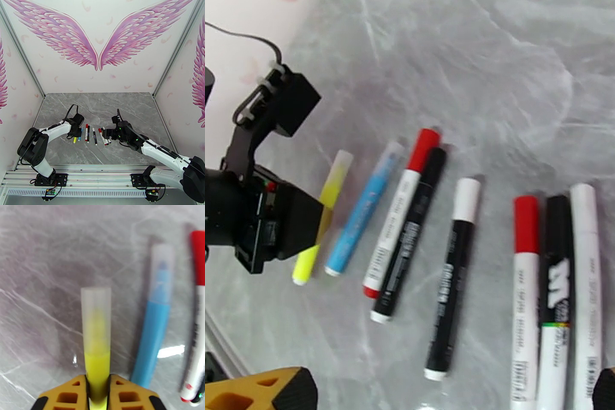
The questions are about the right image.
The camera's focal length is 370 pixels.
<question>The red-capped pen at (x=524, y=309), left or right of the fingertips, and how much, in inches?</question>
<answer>Estimate: 1.6 inches to the right.</answer>
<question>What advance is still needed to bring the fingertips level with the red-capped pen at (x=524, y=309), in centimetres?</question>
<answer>10.2 centimetres in the pointing direction.</answer>
